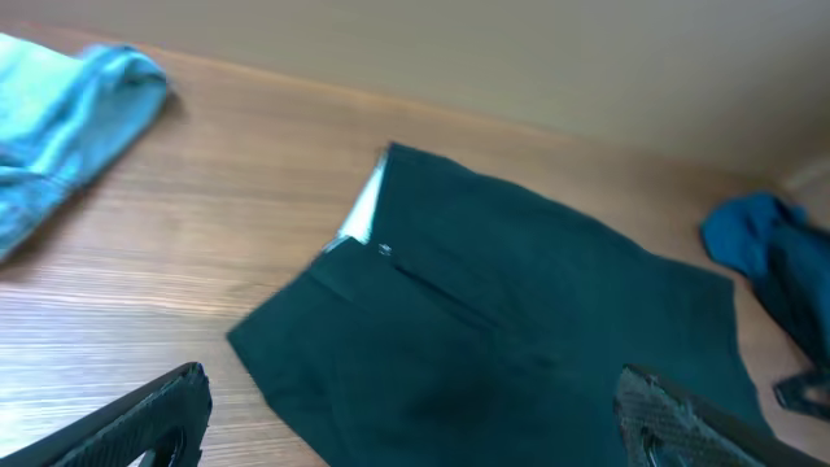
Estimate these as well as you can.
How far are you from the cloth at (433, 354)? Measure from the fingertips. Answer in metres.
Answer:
0.305 metres.
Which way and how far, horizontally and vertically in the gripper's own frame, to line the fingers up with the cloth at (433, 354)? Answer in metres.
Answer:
Right by 0.017 metres and down by 0.199 metres.
